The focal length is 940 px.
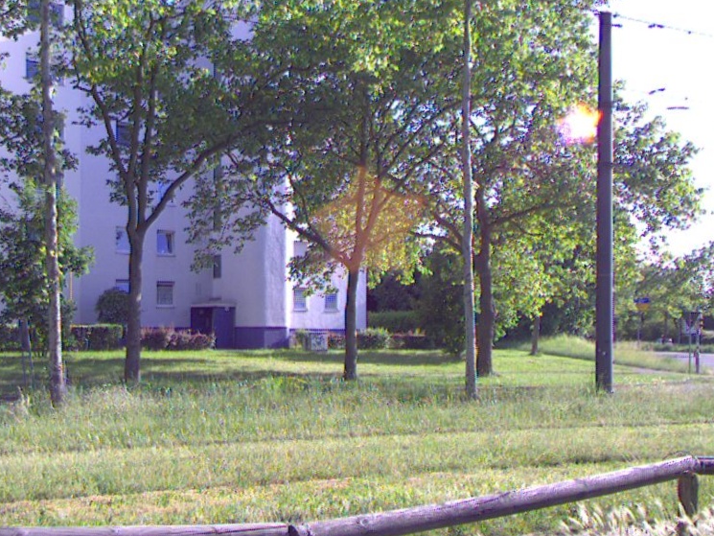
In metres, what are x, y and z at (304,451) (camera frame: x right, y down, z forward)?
(-0.55, 1.82, 9.69)

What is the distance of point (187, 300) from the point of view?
53.0 metres

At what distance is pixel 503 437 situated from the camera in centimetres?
1175

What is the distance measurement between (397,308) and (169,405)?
5658cm

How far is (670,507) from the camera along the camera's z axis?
7935 millimetres

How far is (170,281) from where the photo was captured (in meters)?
52.4

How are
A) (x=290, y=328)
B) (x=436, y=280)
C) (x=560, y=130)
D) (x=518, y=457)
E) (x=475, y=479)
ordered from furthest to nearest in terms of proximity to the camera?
1. (x=290, y=328)
2. (x=436, y=280)
3. (x=560, y=130)
4. (x=518, y=457)
5. (x=475, y=479)

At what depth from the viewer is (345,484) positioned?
8174mm

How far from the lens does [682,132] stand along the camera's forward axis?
3449 cm

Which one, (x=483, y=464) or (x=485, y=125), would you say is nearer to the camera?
(x=483, y=464)

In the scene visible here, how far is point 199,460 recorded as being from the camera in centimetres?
912

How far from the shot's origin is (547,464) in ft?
32.5

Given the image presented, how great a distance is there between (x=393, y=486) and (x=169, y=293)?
1795 inches

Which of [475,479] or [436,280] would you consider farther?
[436,280]

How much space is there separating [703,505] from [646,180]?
27.5 meters

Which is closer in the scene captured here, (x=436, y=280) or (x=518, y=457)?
(x=518, y=457)

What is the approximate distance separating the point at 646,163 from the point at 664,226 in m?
4.37

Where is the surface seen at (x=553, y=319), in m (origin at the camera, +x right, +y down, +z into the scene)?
(13.69, 3.69, 70.81)

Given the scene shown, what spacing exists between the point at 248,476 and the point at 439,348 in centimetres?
4239

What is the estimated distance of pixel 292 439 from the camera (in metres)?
11.4

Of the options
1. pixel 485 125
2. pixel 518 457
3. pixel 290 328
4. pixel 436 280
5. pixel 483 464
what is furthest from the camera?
pixel 290 328

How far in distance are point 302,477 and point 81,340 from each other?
119 feet

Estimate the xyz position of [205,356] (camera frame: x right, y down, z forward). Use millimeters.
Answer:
(-6010, 3365, 36887)
